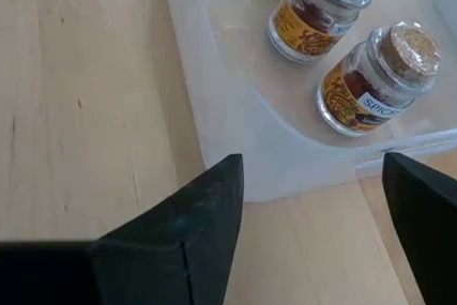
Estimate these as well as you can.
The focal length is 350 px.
Question: To back off from the small jar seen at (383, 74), should the gripper slide right or left?
a) right
b) left
Answer: b

Question: gripper goes 10 centimetres forward, fingertips short of the small jar?
a) Yes
b) No
Answer: b

Question: Avoiding the small jar: gripper up or down in frame?
a) up
b) down
Answer: b

